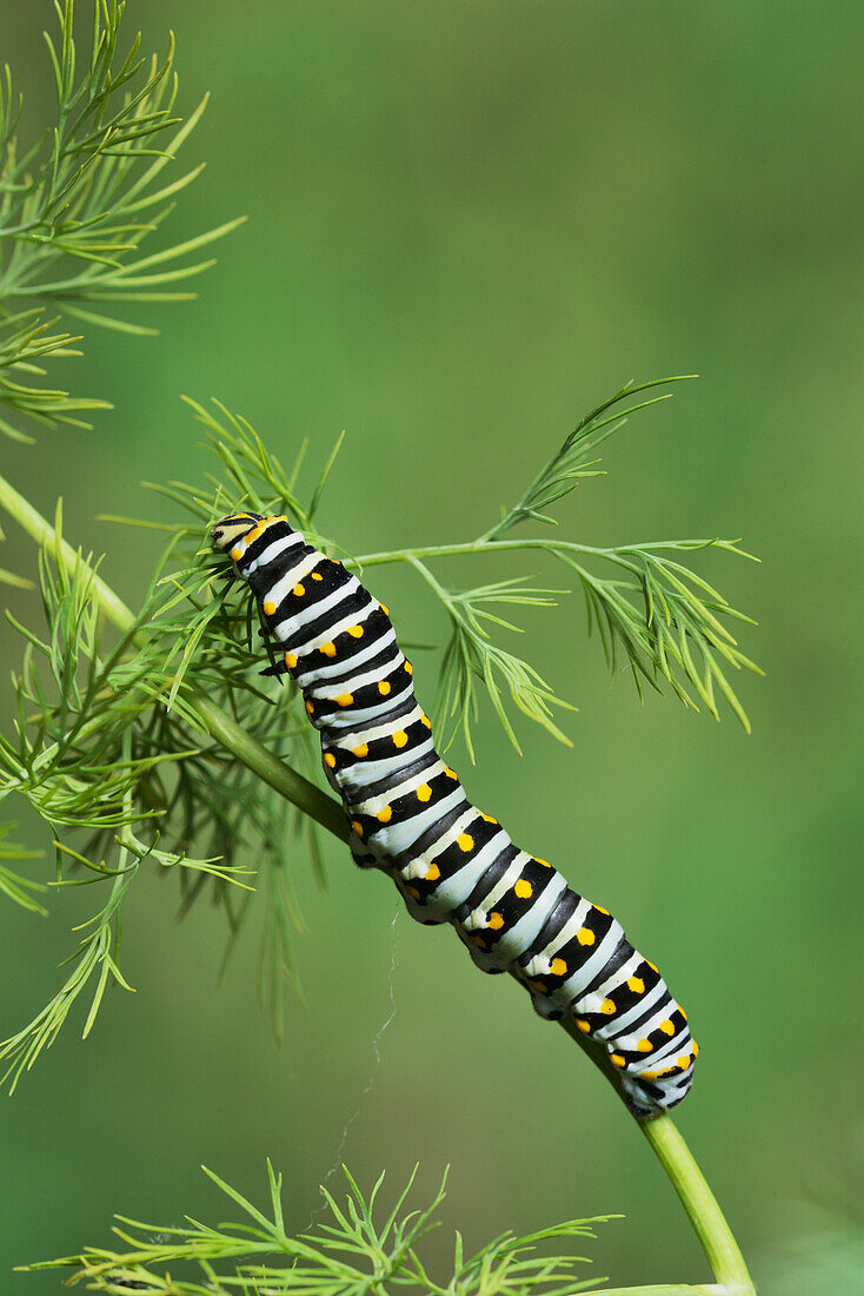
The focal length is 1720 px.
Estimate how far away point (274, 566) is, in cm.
9.9
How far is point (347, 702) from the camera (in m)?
0.10
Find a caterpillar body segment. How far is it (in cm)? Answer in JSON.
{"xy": [446, 825], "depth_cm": 10.0}
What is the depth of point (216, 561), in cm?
10.1
